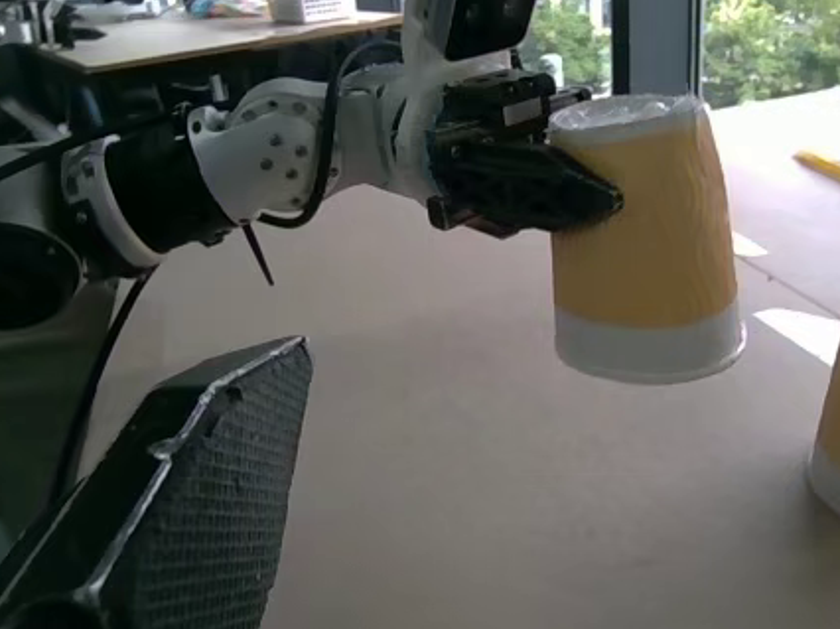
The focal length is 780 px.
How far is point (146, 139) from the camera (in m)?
0.35
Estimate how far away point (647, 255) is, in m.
0.29
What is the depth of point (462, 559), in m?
0.29
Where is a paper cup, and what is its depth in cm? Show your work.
Pixel: (641, 280)
Endpoints: (554, 244), (731, 236)
Span in the image = √((731 - 554)² + (244 - 236)²) = 177 px
True span ≈ 6.7 cm
Depth = focal length × true span / span in the image = 780 × 6.7 / 177 = 29.5 cm
